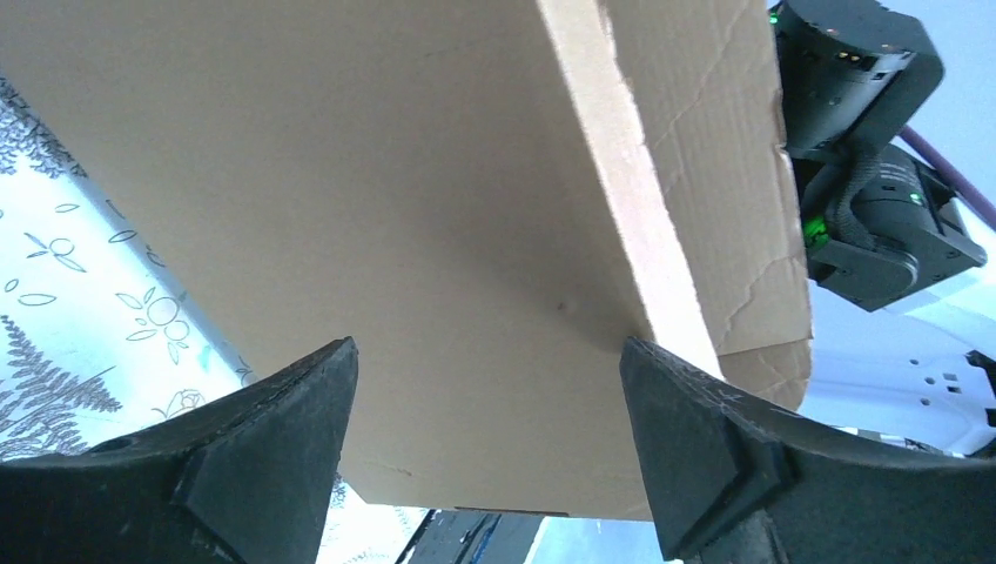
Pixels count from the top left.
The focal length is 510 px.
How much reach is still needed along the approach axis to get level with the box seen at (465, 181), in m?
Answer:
Close to 0.027 m.
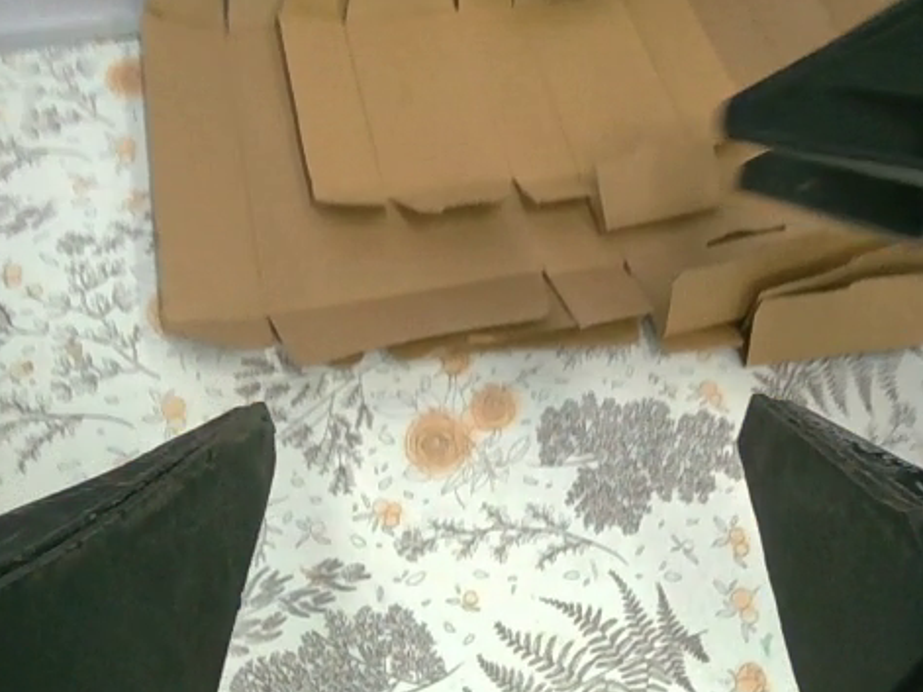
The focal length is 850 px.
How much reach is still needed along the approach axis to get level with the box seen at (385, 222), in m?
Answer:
Close to 0.329 m.
